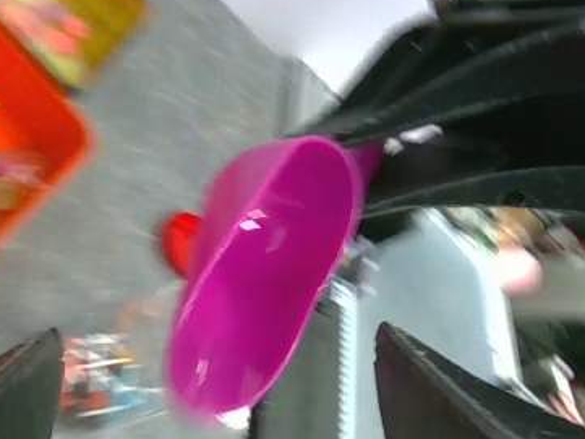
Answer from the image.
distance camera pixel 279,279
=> ~235 millimetres.
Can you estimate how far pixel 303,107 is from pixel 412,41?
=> ~599 millimetres.
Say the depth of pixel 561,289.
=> ~2184 millimetres.
